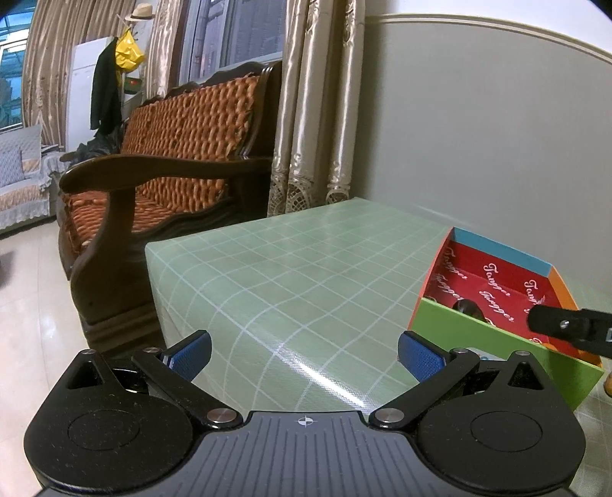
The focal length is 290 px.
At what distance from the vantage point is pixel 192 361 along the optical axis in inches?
4.22

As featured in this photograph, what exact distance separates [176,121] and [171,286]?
43.03 inches

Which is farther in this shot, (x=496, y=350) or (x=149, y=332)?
(x=149, y=332)

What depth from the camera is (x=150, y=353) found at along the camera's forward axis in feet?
0.288

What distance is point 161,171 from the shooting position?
0.545 m

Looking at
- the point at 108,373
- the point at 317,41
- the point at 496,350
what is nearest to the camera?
the point at 108,373

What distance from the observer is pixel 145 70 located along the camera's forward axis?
144.5 cm

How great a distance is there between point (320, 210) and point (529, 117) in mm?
528

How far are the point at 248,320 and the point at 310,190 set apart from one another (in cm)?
54.2

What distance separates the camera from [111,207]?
509 mm

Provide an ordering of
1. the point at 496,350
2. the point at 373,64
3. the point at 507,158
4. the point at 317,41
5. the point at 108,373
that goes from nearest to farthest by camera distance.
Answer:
the point at 108,373 → the point at 496,350 → the point at 507,158 → the point at 317,41 → the point at 373,64

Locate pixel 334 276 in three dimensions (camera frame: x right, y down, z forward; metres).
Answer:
(0.031, 0.015, 0.309)

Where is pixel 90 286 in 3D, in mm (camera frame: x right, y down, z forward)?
(-485, 52, 513)

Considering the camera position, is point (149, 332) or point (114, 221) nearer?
point (114, 221)

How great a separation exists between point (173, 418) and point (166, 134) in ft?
4.512

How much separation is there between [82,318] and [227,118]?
72.3cm

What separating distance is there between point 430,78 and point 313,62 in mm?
291

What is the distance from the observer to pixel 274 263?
1.066 ft

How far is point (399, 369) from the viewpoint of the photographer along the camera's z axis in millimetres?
191

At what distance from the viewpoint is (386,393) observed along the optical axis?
169 mm

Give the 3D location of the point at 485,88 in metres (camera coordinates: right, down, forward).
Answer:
(0.413, -0.400, 0.463)

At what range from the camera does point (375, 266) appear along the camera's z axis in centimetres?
34.7
